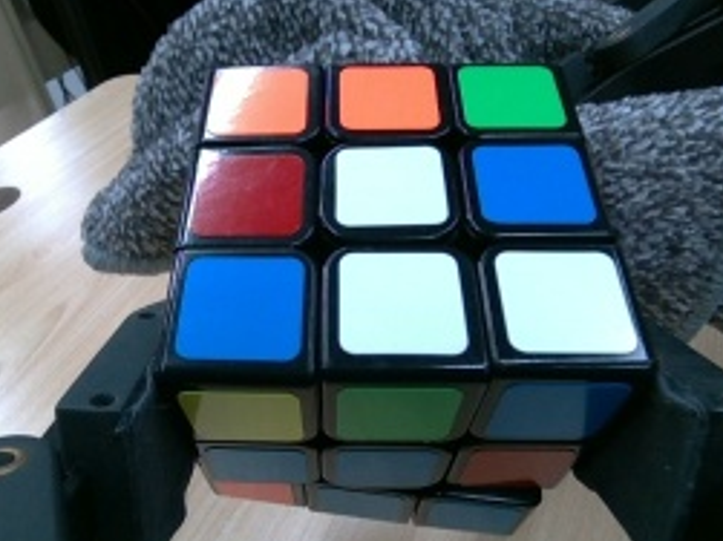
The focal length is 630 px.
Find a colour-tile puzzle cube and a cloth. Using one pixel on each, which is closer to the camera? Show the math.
Colour-tile puzzle cube: at (404, 358), depth ~ 7.7 cm
Cloth: at (721, 220), depth ~ 12.5 cm
Depths: 7.7 < 12.5
Answer: colour-tile puzzle cube
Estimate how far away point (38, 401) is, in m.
0.296
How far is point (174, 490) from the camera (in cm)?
8.8
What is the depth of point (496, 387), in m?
0.078
